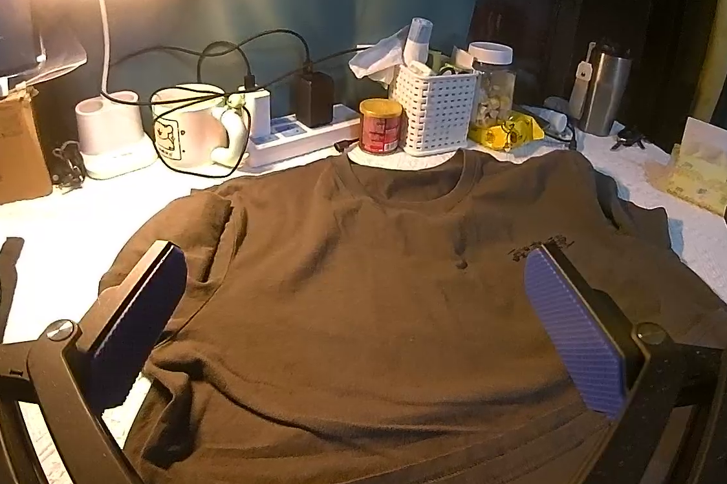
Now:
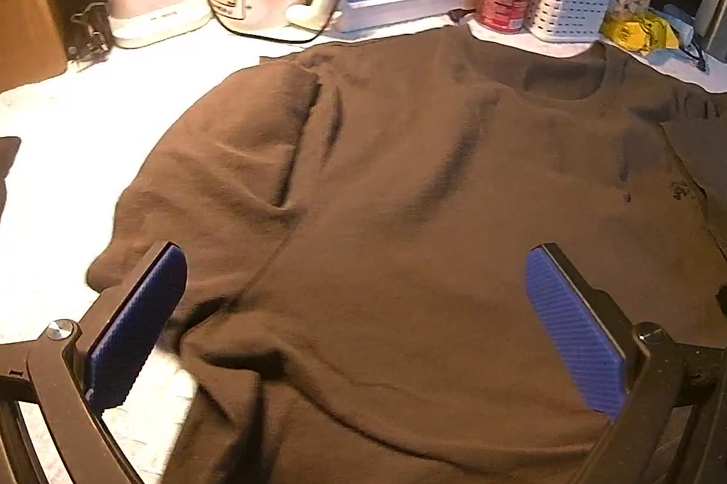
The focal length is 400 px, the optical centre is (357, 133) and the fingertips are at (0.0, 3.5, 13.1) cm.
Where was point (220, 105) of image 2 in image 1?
[165, 221]
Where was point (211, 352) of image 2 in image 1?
[161, 360]
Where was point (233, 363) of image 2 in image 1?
[173, 367]
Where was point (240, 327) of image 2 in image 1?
[178, 348]
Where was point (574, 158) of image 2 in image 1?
[416, 244]
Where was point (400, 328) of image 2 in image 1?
[278, 350]
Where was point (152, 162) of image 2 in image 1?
[122, 256]
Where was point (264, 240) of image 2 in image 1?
[193, 301]
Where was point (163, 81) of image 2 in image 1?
[125, 205]
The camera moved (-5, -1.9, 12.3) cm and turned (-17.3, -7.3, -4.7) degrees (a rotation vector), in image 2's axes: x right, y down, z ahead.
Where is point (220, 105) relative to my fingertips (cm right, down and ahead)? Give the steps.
Same point in image 1: (165, 221)
Lens distortion: too large to triangulate
Depth ~ 23.8 cm
Right of the camera ~ -8.5 cm
Down from the camera ~ -1.8 cm
From the fingertips = (right, down, depth) - fingertips = (-8.5, -1.8, 23.8) - (0.0, 3.5, 13.1) = (-8.5, -5.3, 10.7) cm
Between the fingers? no
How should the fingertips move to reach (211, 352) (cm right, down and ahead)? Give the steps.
Same point in image 1: (161, 360)
Lens distortion: too large to triangulate
Depth ~ 13.7 cm
Right of the camera ~ -5.9 cm
Down from the camera ~ 8.9 cm
From the fingertips = (right, down, depth) - fingertips = (-5.9, 8.9, 13.7) - (0.0, 3.5, 13.1) = (-5.9, 5.4, 0.6) cm
Between the fingers? no
